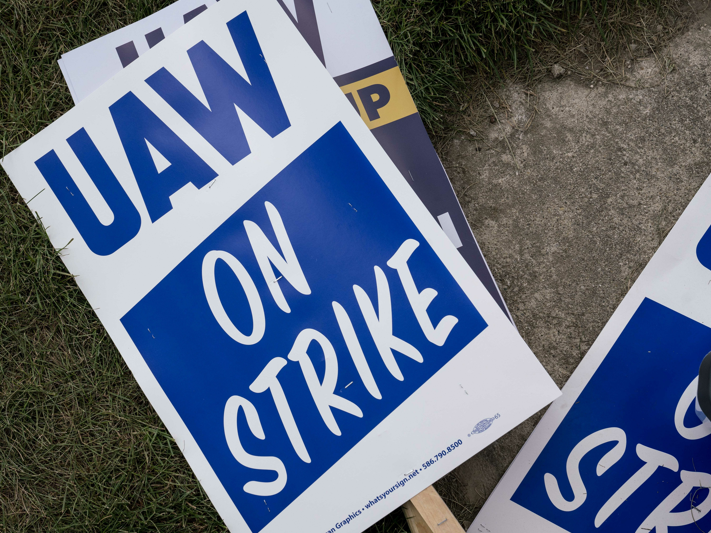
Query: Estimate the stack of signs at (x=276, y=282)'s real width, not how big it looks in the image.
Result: I'd say 14.3 in.
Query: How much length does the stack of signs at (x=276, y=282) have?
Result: 22.2 in end to end.
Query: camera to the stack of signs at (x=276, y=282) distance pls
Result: The depth is 24.9 in.
